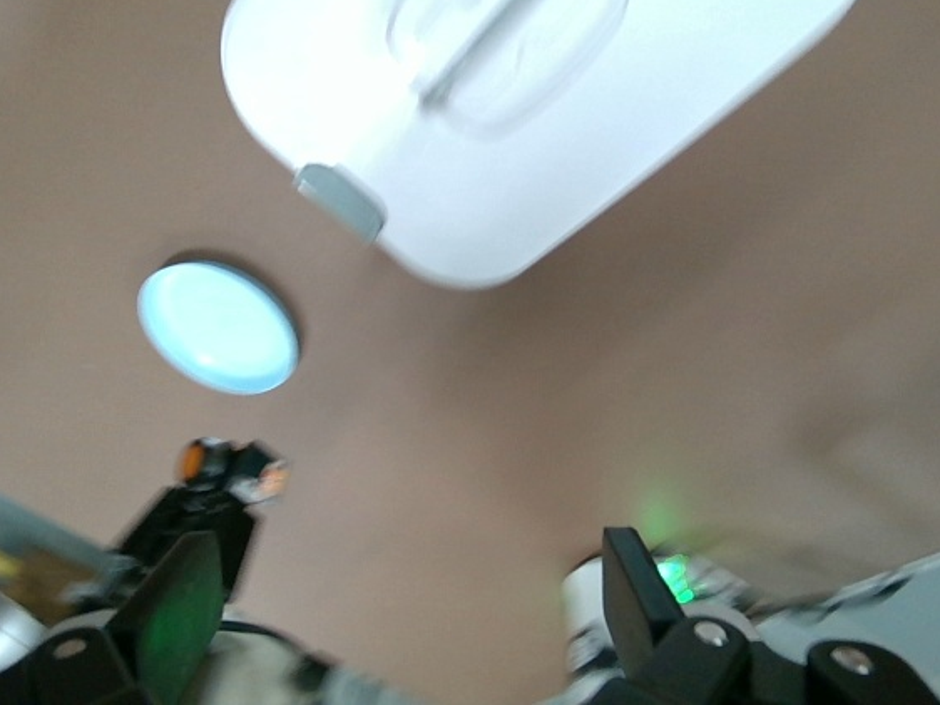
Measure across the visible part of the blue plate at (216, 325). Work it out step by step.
True size ≈ 19.3 cm
Edge pixels: (141, 287), (296, 365)
Size in pixels = √((296 − 141)² + (365 − 287)²) = 174 px
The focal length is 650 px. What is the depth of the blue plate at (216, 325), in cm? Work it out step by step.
Depth = focal length × true size / size in pixels = 650 × 19.3 / 174 = 72.1 cm
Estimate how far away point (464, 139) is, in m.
0.38
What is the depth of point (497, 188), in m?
0.40
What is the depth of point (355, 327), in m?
0.70
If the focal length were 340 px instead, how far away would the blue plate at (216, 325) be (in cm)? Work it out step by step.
Depth = focal length × true size / size in pixels = 340 × 19.3 / 174 = 37.7 cm
